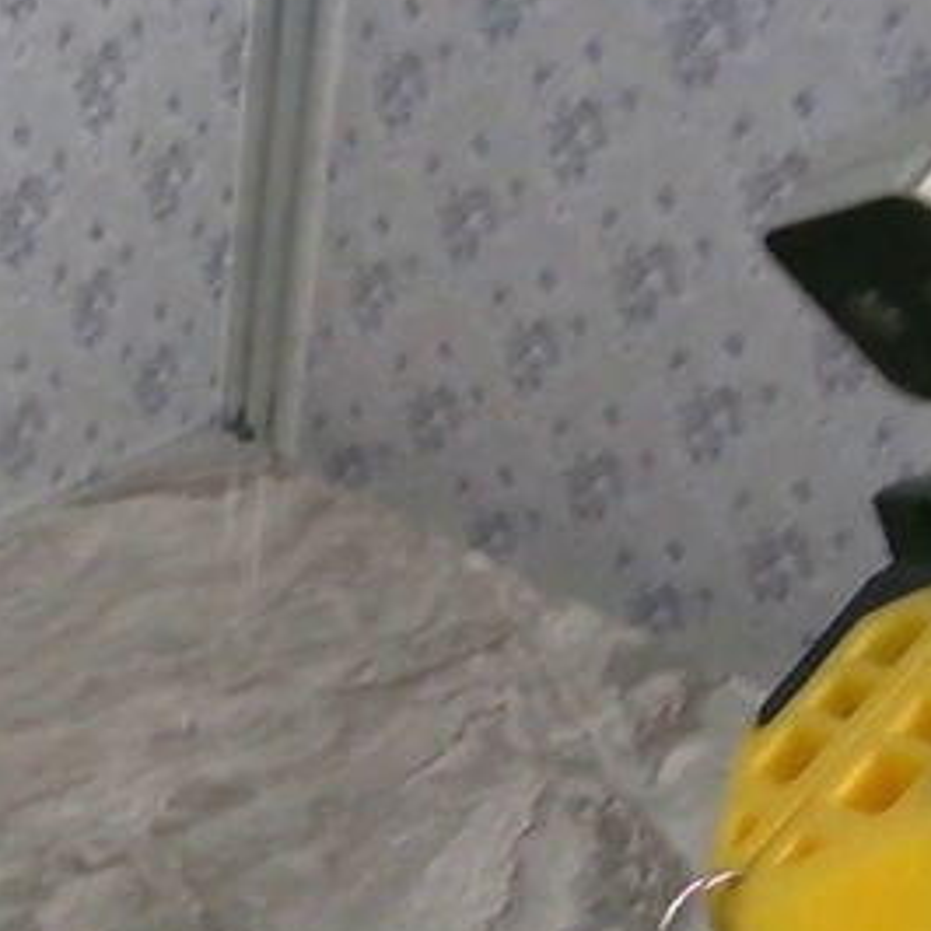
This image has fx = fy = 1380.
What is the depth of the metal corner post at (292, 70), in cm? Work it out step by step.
Actual size: about 5.7 cm
Opposite edges: (245, 66), (339, 74)
Apparent size = sqrt((339 - 245)^2 + (74 - 66)^2) = 94 px
Distance from the camera = focal length * actual size / apparent size = 1380 * 5.7 / 94 = 83.7 cm
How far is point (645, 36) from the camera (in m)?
0.71
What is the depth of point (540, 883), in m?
0.58
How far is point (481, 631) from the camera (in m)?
0.74
